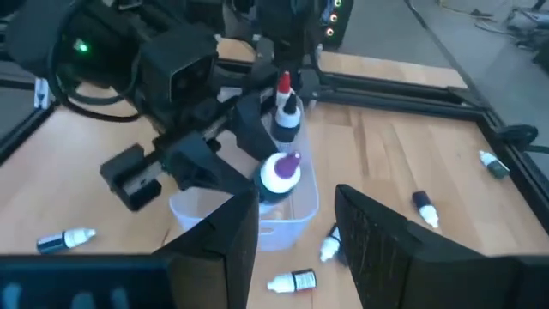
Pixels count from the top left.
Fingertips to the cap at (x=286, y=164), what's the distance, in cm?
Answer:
8
